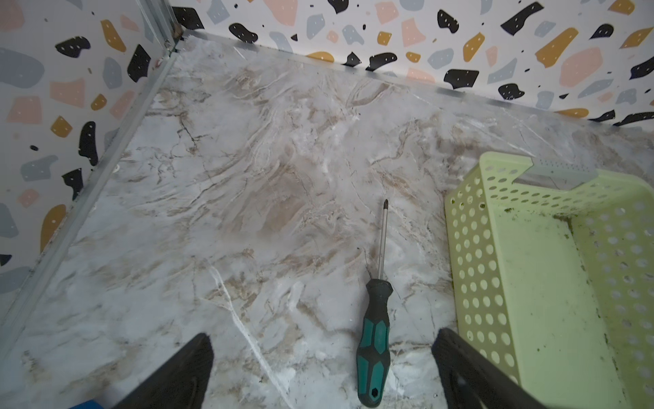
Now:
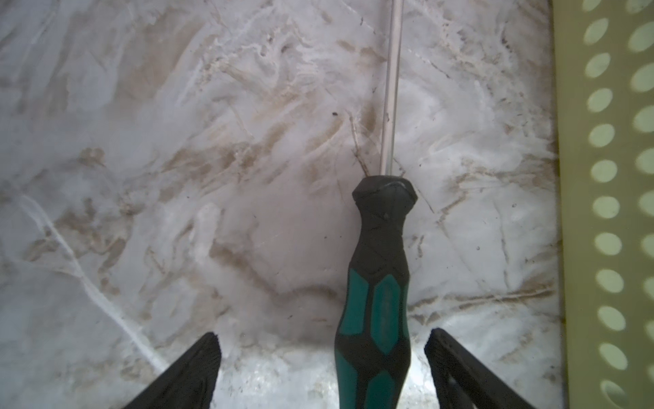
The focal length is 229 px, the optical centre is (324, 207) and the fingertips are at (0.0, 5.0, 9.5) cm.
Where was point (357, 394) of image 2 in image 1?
[368, 372]
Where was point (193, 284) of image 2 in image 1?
[286, 320]
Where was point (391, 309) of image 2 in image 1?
[383, 335]
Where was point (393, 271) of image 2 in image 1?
[383, 319]
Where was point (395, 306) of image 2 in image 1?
[384, 334]
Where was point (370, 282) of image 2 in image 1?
[373, 323]
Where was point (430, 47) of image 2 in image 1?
[398, 226]
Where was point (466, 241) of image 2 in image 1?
[415, 314]
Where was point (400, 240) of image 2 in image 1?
[386, 308]
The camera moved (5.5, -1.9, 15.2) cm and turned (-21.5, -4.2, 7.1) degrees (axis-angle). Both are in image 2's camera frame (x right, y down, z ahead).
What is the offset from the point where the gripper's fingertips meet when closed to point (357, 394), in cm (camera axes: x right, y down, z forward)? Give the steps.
Same point in image 1: (368, 372)
Lens distortion: small, but non-square pixels can throw off triangulation
Estimated depth ≈ 8.8 cm
Right of the camera ≈ 1.3 cm
Down from the camera ≈ 6.7 cm
Offset = (right, down, depth) − fingertips = (1.3, 6.7, 8.8) − (0.0, 5.0, 9.5) = (1.3, 1.7, -0.7) cm
Is that point where the fingertips would close? maybe
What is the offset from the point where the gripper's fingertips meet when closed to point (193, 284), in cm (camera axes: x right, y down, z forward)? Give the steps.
Same point in image 1: (286, 320)
Lens distortion: small
With the camera's turn undone = (286, 320) rotated by (21.5, 4.2, -7.1) degrees = (314, 228)
Shift in x = 314 − 193 = 121 px
Pixels from centre = 314 − 324 = -10 px
Depth = (focal length × move right − pixels from centre × move ahead) ÷ shift = (229 × 5.5 − (-10) × 15.2) ÷ 121 = (1259.5 − (-152)) ÷ 121 = 1411.5 ÷ 121 = 11.7 cm
Right of the camera ≈ -6.7 cm
Down from the camera ≈ 3.6 cm
Offset = (right, down, depth) − fingertips = (-6.7, 3.6, 11.7) − (0.0, 5.0, 9.5) = (-6.7, -1.4, 2.2) cm
Is that point where the fingertips would close? no
